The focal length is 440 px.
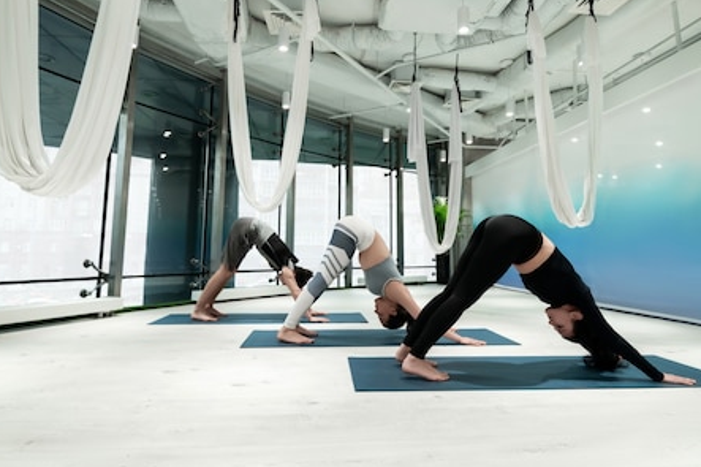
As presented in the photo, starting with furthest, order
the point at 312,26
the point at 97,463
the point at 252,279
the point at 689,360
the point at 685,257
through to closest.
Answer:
the point at 252,279 > the point at 685,257 > the point at 312,26 > the point at 689,360 > the point at 97,463

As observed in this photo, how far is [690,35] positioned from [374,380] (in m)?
7.14

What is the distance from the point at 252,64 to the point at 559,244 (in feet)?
20.7

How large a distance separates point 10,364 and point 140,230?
3.65m

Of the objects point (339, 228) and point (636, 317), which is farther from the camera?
point (636, 317)

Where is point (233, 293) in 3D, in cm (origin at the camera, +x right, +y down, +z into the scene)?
(-185, 92, 704)

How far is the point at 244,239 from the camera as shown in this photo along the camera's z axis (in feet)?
15.3

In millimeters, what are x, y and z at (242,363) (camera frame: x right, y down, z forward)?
(-708, 837, 2973)

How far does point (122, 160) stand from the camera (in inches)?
222

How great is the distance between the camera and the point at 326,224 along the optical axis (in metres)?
9.32

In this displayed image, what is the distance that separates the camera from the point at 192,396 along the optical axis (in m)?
2.26

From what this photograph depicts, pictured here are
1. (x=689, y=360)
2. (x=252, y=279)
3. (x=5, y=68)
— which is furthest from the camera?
(x=252, y=279)

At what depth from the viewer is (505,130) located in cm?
1027

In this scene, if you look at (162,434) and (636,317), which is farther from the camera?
(636,317)

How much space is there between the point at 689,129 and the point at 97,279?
735cm

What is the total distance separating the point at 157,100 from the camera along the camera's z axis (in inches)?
262

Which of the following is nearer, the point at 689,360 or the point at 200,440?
the point at 200,440

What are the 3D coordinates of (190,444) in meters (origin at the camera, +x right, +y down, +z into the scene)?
(-0.59, 0.76, 1.68)

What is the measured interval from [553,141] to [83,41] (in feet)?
19.2

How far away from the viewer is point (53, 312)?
4.58 meters

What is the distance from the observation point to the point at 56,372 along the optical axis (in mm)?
2712

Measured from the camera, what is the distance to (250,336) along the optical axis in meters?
3.92

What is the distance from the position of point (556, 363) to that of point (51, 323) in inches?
188
